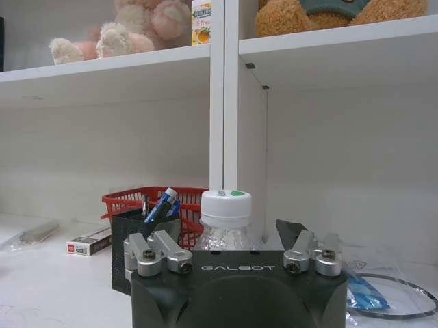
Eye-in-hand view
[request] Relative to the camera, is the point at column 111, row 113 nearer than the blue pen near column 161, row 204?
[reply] nope
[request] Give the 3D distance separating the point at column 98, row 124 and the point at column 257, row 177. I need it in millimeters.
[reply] 470 mm or so.
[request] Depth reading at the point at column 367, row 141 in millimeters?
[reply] 509 mm.
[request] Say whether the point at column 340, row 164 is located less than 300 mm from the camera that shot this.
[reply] nope
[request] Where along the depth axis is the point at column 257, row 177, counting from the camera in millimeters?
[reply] Roughly 483 mm.
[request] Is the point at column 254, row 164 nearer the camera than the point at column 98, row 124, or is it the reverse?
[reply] I'd say the point at column 254, row 164.
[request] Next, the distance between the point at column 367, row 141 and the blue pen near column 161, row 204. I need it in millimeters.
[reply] Somewhere around 402 mm.
